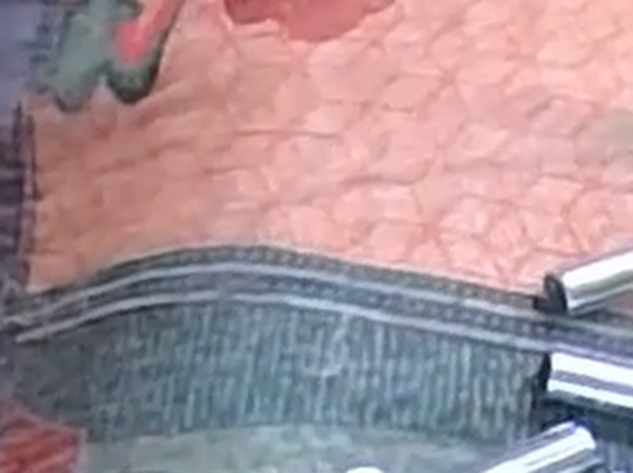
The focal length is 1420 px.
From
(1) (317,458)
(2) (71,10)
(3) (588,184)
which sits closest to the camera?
(1) (317,458)

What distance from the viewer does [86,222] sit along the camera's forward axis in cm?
37.2

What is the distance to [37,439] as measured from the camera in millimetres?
346

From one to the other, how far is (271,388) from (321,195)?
0.049 m

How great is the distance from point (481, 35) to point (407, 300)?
7.7cm

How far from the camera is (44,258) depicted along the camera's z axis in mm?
378

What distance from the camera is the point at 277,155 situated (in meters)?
0.347

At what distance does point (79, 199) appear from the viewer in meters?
0.375

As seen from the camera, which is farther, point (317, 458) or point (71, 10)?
point (71, 10)

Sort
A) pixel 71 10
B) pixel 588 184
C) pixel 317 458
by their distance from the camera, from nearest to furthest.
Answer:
pixel 317 458, pixel 588 184, pixel 71 10

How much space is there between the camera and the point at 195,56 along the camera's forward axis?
36.8 cm

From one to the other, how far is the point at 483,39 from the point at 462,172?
0.132 ft

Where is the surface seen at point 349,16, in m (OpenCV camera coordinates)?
(0.009, -0.057, 0.367)

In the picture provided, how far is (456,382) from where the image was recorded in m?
0.331

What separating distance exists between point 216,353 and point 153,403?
0.061 feet

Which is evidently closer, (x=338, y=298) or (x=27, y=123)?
(x=338, y=298)

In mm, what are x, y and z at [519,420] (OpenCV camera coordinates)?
(46, 42, 330)

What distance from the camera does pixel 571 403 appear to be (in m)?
0.329

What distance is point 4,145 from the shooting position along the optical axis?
387mm

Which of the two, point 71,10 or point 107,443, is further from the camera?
point 71,10

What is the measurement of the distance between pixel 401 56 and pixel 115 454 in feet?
0.398

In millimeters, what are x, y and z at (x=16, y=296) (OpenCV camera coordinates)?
(-80, 16, 377)

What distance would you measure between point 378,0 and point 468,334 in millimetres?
93
